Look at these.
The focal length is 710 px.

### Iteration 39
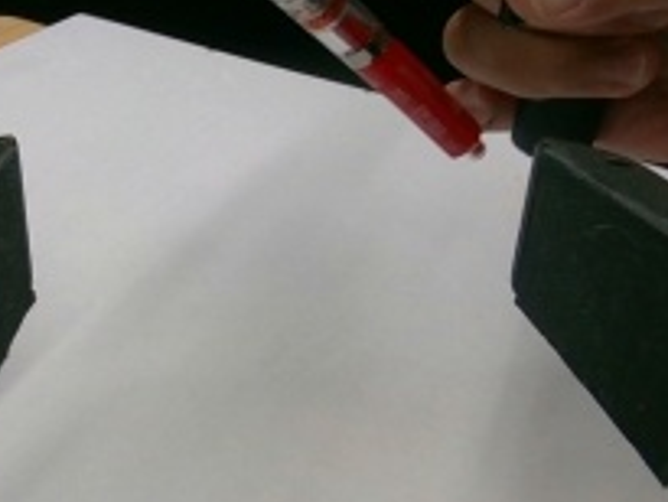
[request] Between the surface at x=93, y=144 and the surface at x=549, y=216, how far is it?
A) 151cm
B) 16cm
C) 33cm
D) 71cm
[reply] C
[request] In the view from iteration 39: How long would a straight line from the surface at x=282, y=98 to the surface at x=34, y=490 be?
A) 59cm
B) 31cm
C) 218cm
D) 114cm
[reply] B
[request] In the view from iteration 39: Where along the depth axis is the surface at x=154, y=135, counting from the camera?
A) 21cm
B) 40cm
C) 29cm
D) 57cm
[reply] B

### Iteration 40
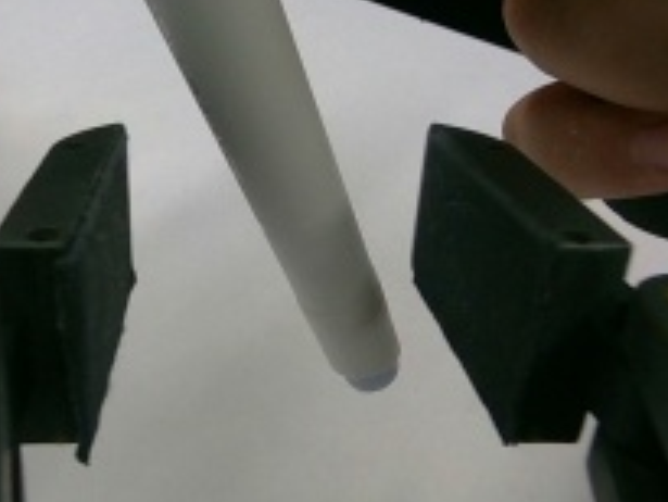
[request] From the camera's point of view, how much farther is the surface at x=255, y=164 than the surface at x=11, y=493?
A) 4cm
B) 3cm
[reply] A

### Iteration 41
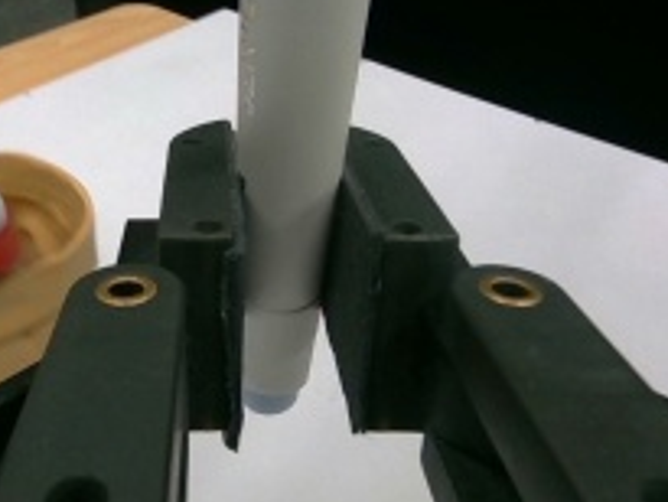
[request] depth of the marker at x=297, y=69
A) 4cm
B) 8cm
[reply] B
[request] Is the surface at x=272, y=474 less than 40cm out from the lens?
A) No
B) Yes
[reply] B
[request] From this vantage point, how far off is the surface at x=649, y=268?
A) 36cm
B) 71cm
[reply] A

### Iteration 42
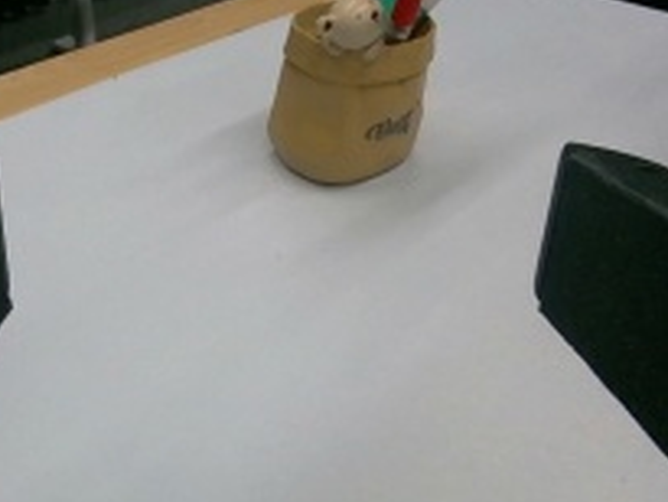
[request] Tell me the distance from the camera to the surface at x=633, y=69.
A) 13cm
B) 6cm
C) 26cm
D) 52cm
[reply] D
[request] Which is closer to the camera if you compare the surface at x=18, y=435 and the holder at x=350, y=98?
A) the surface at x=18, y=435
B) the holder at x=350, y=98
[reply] A
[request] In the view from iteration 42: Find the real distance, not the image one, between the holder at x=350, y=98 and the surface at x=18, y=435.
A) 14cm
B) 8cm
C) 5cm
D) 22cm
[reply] D
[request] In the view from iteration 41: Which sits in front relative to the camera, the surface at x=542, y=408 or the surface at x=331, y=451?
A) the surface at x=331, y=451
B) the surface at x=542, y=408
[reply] B
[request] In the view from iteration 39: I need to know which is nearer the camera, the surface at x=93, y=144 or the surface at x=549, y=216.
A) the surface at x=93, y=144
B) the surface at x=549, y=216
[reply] B
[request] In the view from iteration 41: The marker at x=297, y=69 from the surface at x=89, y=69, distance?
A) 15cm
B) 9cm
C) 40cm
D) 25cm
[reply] C
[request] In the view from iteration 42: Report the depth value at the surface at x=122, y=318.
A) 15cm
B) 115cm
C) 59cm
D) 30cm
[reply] D
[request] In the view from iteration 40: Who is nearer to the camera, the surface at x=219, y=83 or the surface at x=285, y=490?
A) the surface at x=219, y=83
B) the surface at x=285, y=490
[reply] A
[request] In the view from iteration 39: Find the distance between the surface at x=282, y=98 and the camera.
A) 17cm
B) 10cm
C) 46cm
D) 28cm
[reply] C
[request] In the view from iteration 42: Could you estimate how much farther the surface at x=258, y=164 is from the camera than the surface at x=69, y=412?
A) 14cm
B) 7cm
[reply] A
